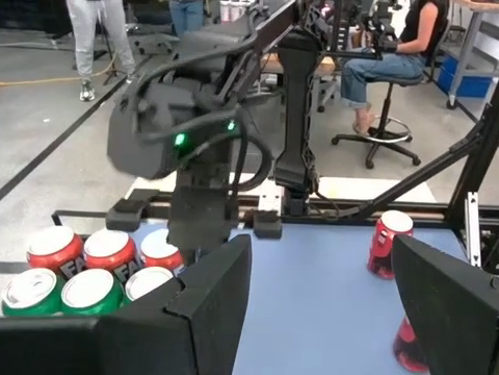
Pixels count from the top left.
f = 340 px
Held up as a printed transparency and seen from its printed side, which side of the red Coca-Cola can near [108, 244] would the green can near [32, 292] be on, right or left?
left
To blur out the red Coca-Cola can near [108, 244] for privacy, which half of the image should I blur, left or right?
left
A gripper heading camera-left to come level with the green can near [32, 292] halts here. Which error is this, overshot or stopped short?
stopped short
